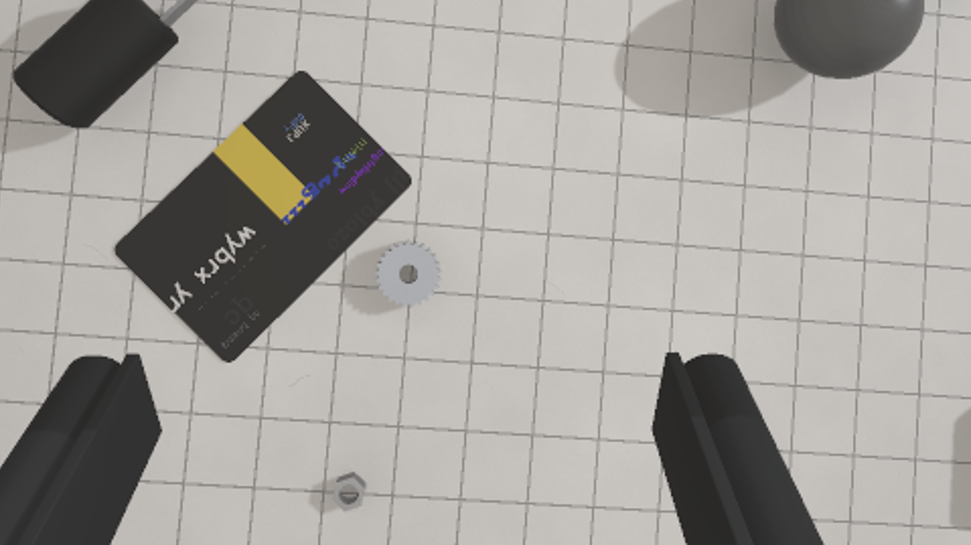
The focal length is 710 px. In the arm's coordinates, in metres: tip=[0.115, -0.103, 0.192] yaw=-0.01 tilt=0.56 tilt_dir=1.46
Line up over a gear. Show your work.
Gear: pixel (414, 286)
Where the gripper would land: (409, 303)
Gap right in the image ≈ 0.002 m
Gap up in the image ≈ 0.005 m
Image right, in the arm's axes = (cos(yaw), sin(yaw)) = (cos(-0.01), sin(-0.01)) = (1.000, -0.010)
Image up, in the arm's axes = (-sin(yaw), cos(yaw)) = (0.010, 1.000)
Move = gap right × image right + gap up × image up = 0.002 × (1.000, -0.010) + 0.005 × (0.010, 1.000) = (0.002, 0.005) m
New position = tip + move = (0.115, -0.103) + (0.002, 0.005) = (0.117, -0.098) m
Distance to move = √(0.002² + 0.005²) = 0.005 m
Lined up before the move (within 0.02 m)? 0.005 < 0.02, so yes
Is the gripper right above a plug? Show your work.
Plug: pixel (102, 51)
Where the gripper would land: (409, 303)
Gap right in the image ≈ -0.090 m
Gap up in the image ≈ 0.076 m
Image right, in the arm's axes = (cos(yaw), sin(yaw)) = (cos(-0.01), sin(-0.01)) = (1.000, -0.010)
Image up, in the arm's axes = (-sin(yaw), cos(yaw)) = (0.010, 1.000)
Move = gap right × image right + gap up × image up = -0.090 × (1.000, -0.010) + 0.076 × (0.010, 1.000) = (-0.089, 0.077) m
New position = tip + move = (0.115, -0.103) + (-0.089, 0.077) = (0.026, -0.026) m
Distance to move = √((-0.089)² + 0.077²) = 0.118 m
Lined up (within 0.02 m)? 0.118 ≥ 0.02, so no
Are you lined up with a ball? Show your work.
Ball: pixel (848, 11)
Where the gripper would land: (409, 303)
Gap right in the image ≈ 0.130 m
Gap up in the image ≈ 0.089 m
Image right, in the arm's axes = (cos(yaw), sin(yaw)) = (cos(-0.01), sin(-0.01)) = (1.000, -0.010)
Image up, in the arm's axes = (-sin(yaw), cos(yaw)) = (0.010, 1.000)
Move = gap right × image right + gap up × image up = 0.130 × (1.000, -0.010) + 0.089 × (0.010, 1.000) = (0.131, 0.088) m
New position = tip + move = (0.115, -0.103) + (0.131, 0.088) = (0.246, -0.015) m
Distance to move = √(0.131² + 0.088²) = 0.158 m
Lined up (within 0.02 m)? 0.158 ≥ 0.02, so no
